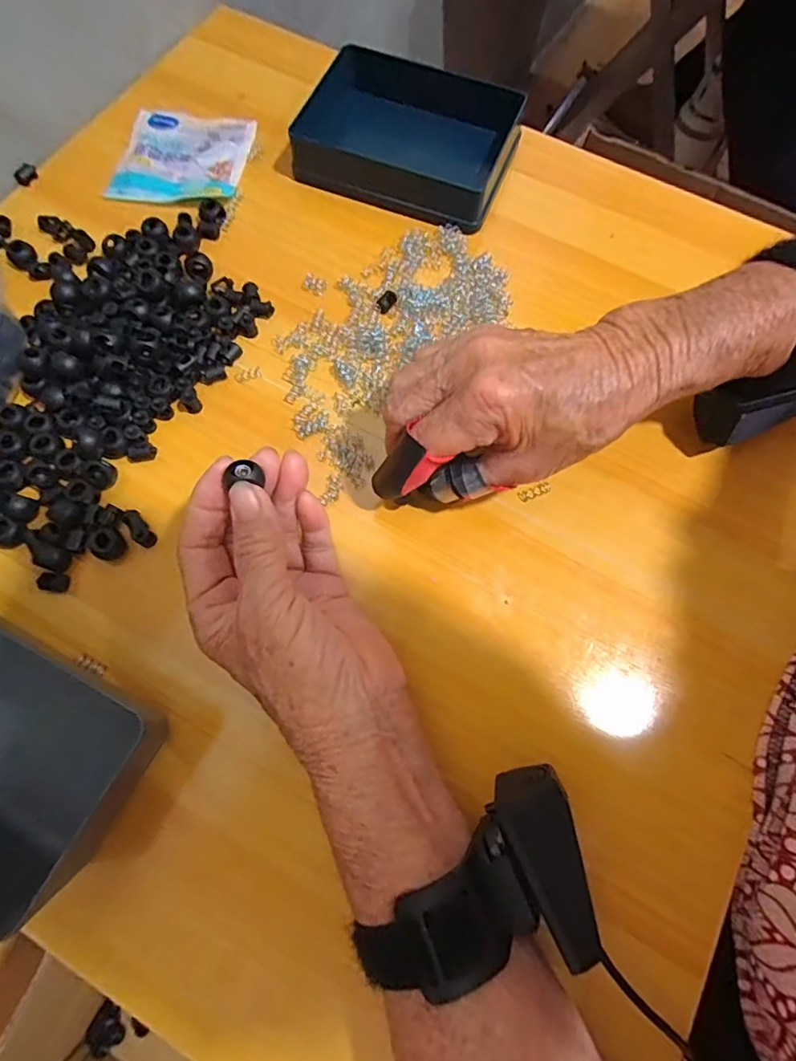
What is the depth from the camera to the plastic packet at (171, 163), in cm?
38.0
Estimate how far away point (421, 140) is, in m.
0.354
